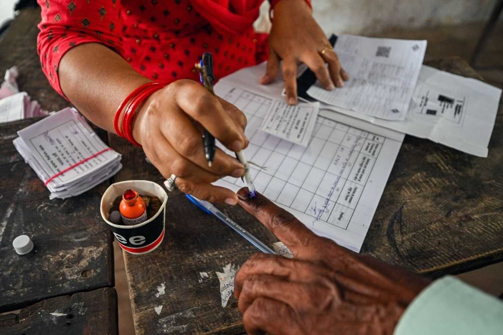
how far away is the paper cup at pixel (139,231) from the camera in this shot
Approximately 53.3 centimeters

how far away is the printed voter form at pixel (316,167) from the camera in this shot
Approximately 65.8 centimeters

how far away is the point at (174,255) from the camera in this shot
Approximately 56.3 centimeters

how far away is the bundle of ballot slip at pixel (66,154) from the camera in this shot
Approximately 65.8 centimeters

how far away is the document with qr code at pixel (375,76) from the camera in this shot
Approximately 81.8 centimeters

how far away is the point at (179,147) from the camera in this shot
Approximately 48.4 centimeters

I'd like the distance from the camera to the point at (19,14).
Approximately 99.1 centimeters

For the log: distance between the document with qr code at pixel (375,76) and the paper cup at pixel (139,231)?
Approximately 48.4 centimeters

